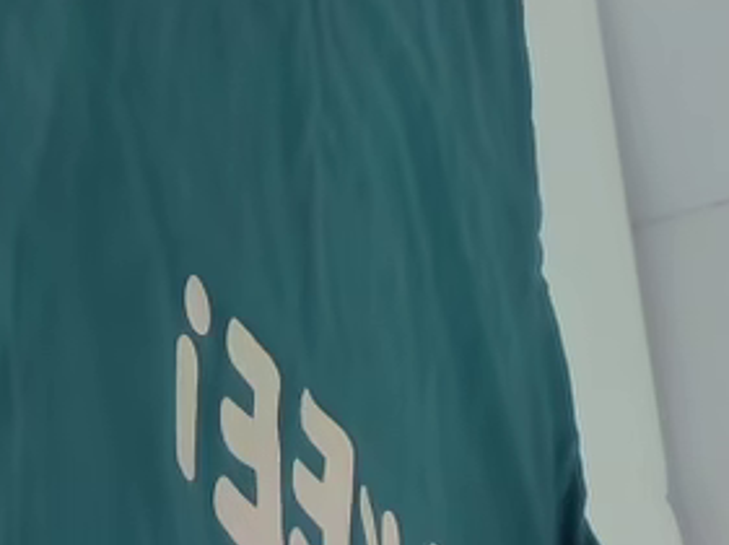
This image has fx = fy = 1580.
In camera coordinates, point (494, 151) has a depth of 65 centimetres.
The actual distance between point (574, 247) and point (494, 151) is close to 16 centimetres.
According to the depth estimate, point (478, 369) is 55 centimetres from the camera.
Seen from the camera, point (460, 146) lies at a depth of 60 centimetres.
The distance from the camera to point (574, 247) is 80 centimetres.
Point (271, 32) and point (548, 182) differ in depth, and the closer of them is point (271, 32).
